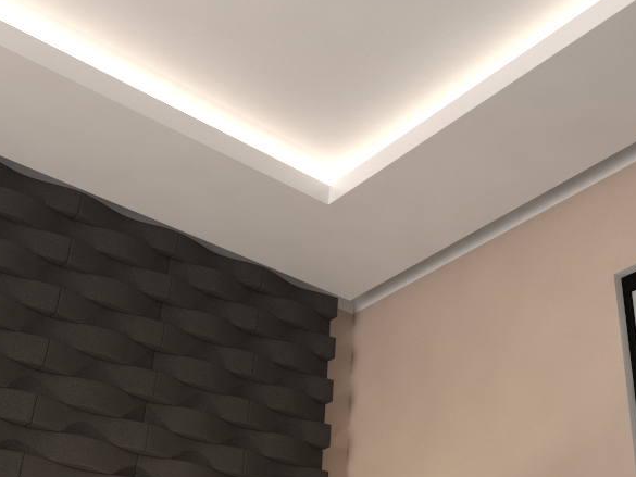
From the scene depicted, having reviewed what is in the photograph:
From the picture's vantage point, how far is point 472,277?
3.85 metres

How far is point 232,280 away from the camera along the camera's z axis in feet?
13.1

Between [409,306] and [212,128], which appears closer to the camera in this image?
[212,128]

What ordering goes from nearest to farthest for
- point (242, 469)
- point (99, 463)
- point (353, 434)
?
point (99, 463) < point (242, 469) < point (353, 434)

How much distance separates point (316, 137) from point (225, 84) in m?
0.41

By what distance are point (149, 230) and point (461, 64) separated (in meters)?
1.41

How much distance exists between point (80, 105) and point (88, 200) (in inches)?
20.5

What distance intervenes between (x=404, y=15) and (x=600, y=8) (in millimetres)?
629

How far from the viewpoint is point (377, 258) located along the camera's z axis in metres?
4.02

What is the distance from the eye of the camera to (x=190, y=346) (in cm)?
378

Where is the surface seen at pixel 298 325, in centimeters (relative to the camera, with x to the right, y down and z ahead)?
(-8, 37, 413)

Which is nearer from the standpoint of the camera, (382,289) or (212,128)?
(212,128)

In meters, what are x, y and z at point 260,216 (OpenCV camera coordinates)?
(-0.22, -0.08, 3.80)

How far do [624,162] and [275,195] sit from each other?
130cm

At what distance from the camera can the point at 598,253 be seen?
10.9 feet

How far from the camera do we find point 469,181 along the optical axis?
11.5ft

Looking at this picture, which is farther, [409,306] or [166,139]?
[409,306]

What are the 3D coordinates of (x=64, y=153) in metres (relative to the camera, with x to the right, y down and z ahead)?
(-0.87, -0.29, 3.54)

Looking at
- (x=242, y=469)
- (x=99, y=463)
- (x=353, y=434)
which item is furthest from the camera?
(x=353, y=434)

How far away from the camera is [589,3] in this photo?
2949 mm

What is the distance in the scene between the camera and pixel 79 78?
3215 millimetres

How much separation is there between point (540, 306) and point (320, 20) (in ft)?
4.25

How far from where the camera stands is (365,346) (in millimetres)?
4292
